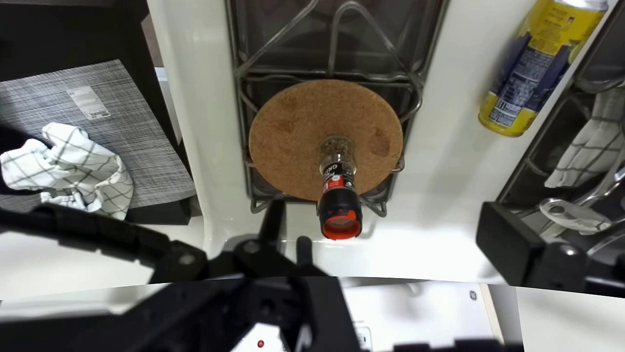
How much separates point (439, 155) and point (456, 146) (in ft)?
0.080

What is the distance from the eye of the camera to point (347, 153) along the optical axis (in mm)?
418

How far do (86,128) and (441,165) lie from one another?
618 millimetres

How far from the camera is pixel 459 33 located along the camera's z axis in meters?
0.378

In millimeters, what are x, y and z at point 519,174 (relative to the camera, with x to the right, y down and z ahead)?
(297, -5, 520)

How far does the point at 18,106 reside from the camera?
2.018ft

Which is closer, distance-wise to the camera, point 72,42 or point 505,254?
point 505,254

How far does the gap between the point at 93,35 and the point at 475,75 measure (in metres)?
0.534

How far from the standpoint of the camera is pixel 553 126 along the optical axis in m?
0.457

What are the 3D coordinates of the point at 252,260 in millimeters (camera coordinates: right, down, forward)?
(-19, 25, 108)

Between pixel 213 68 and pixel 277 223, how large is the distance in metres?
0.313

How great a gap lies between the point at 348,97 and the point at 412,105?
0.104 m

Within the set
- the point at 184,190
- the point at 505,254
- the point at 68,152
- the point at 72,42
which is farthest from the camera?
the point at 184,190

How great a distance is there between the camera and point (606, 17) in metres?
0.360

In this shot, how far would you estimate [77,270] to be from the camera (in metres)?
0.781

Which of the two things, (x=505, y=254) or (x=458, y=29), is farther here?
(x=458, y=29)

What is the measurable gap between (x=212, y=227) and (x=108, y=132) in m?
0.278

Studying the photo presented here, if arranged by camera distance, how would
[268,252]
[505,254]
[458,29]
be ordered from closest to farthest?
[268,252] → [505,254] → [458,29]

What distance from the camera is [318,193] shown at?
0.486m

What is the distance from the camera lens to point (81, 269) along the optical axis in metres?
0.782

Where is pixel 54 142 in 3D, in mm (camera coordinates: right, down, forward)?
(-463, -63, 640)

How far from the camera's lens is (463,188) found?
0.547 metres

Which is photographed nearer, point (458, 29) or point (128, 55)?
point (458, 29)
